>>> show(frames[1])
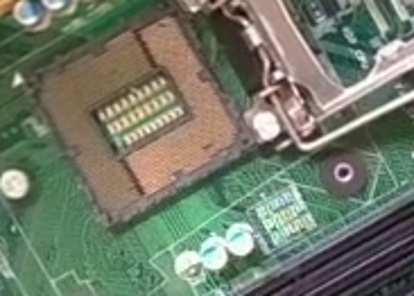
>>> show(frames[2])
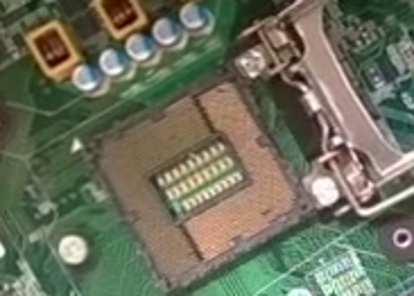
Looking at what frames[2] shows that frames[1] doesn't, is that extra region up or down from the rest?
up

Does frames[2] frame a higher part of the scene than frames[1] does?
yes

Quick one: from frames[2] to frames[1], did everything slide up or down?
up

